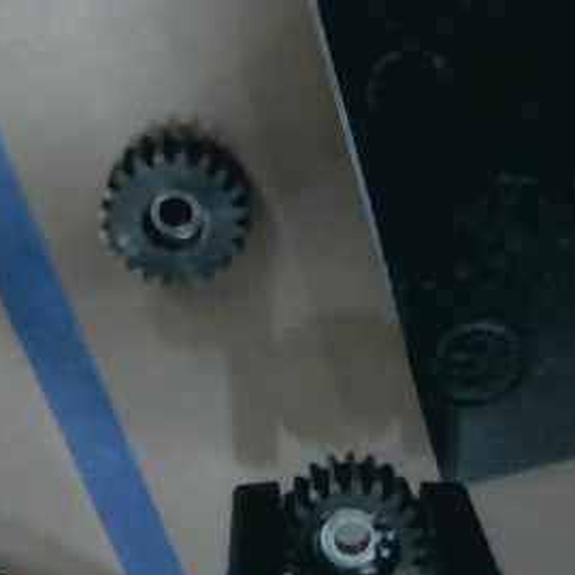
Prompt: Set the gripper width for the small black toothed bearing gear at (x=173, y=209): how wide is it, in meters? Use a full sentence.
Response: The real-world width of the small black toothed bearing gear at (x=173, y=209) is close to 0.02 meters.

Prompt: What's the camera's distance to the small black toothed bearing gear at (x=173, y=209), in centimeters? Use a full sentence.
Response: From the lens, the small black toothed bearing gear at (x=173, y=209) is about 14 centimeters away.

